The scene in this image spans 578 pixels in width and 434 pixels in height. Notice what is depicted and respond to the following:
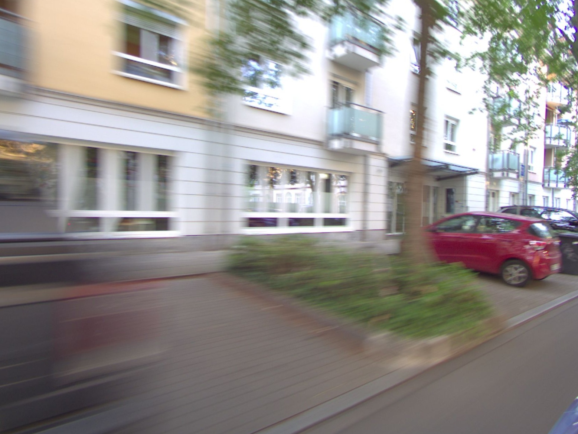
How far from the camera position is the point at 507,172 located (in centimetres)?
1906

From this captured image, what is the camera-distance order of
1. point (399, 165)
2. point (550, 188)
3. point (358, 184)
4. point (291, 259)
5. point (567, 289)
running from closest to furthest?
point (291, 259)
point (567, 289)
point (358, 184)
point (399, 165)
point (550, 188)

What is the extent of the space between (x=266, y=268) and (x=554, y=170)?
2657 cm

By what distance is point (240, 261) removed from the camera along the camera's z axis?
21.8 ft

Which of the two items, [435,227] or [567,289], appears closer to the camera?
[567,289]

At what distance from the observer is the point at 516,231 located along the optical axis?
308 inches

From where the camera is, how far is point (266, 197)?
1074 centimetres

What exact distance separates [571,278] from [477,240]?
102 inches

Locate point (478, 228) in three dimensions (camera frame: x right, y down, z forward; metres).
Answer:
(4.31, 0.25, 8.35)

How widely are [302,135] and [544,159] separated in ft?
72.0

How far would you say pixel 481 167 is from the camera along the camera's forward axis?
17.0 meters

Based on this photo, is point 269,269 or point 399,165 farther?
point 399,165

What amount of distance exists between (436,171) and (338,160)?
8074mm

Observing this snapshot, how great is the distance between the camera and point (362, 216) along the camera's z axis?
1315 centimetres

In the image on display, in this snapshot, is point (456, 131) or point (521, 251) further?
point (456, 131)

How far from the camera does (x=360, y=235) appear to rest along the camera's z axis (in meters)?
13.1

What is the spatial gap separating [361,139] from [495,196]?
1325 cm

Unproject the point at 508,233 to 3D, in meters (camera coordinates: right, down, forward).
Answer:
(4.73, 0.35, 7.90)

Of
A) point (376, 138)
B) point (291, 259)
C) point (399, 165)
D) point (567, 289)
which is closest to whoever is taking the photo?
point (291, 259)

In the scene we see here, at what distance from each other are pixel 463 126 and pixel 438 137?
248 cm

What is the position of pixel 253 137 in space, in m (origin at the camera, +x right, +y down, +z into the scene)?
(-0.99, -2.11, 10.19)

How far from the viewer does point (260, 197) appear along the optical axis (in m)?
10.4

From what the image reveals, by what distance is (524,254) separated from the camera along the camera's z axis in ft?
24.9
